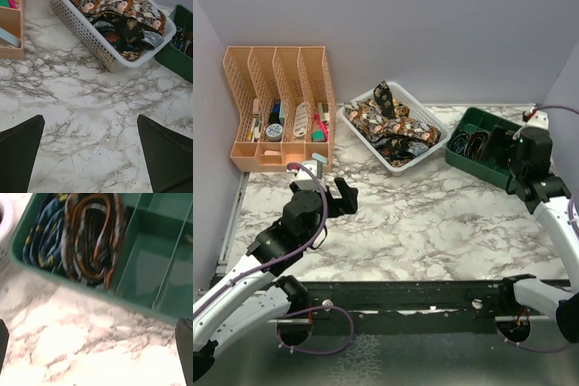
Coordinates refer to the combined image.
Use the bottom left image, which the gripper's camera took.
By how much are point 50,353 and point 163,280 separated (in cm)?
17.6

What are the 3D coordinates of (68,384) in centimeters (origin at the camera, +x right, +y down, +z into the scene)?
(-3.5, 12.1, 37.5)

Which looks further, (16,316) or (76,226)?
(16,316)

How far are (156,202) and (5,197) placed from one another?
0.206 m

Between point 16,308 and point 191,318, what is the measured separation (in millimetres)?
237

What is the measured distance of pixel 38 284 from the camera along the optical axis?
0.420 m

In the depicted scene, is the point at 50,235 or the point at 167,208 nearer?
the point at 50,235

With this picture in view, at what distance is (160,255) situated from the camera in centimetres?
39.4

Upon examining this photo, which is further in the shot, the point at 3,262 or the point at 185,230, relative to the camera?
the point at 3,262

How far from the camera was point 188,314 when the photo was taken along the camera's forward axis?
1.208ft

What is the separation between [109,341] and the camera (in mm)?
381

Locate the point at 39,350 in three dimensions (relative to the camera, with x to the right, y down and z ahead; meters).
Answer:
(-0.076, 0.081, 0.394)

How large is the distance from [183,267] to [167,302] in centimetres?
5.1

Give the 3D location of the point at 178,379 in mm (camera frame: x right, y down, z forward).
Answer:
(99, 109, 353)

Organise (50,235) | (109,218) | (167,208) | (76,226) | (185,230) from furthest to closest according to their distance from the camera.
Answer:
(167,208), (50,235), (185,230), (76,226), (109,218)

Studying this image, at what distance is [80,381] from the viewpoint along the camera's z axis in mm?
374

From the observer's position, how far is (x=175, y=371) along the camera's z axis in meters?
0.356

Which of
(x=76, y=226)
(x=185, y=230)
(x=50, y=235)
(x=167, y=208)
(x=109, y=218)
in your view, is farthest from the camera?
(x=167, y=208)

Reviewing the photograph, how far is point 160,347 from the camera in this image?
1.204ft

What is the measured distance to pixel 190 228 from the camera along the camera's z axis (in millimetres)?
344

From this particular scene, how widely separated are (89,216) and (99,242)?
0.034 metres

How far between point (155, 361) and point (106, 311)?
0.090 m

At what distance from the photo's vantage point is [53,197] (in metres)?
0.373
